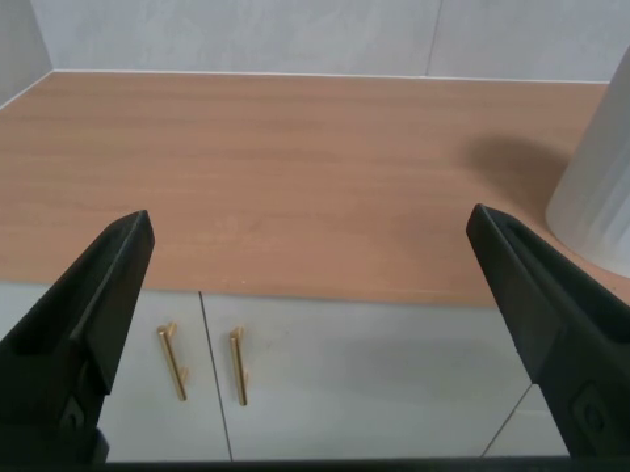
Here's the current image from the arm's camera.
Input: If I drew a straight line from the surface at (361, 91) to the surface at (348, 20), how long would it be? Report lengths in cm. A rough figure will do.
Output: approx 14 cm
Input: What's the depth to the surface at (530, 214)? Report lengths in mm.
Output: Approximately 532 mm.
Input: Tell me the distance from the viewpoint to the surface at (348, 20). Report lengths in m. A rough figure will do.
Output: 0.82 m or so.
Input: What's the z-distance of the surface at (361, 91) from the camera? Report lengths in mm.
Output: Looks like 830 mm.
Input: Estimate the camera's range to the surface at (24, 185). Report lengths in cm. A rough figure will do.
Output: Depth: 53 cm.
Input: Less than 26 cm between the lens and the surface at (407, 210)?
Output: no
